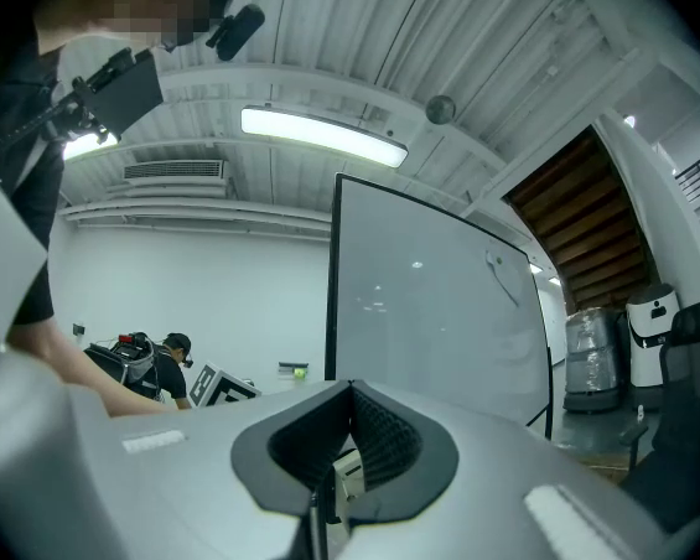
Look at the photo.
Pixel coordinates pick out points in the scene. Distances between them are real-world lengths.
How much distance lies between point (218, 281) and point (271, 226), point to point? About 0.92 metres.
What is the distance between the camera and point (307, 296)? About 2.05 metres.
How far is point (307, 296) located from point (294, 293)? About 0.16 metres.
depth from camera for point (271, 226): About 2.21 metres.
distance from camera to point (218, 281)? About 1.84 metres.
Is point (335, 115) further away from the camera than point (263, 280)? No.
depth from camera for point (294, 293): About 2.03 metres.
